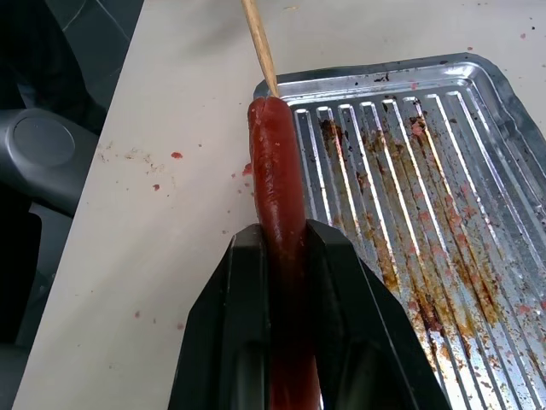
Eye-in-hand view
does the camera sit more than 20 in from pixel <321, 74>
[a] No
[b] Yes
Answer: [a]
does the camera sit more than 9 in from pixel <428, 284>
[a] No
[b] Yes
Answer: [a]
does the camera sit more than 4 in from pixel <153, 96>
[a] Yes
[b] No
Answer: [a]
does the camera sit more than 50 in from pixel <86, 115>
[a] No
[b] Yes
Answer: [a]
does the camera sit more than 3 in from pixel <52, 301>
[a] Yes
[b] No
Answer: [a]
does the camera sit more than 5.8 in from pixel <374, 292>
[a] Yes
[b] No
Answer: [b]
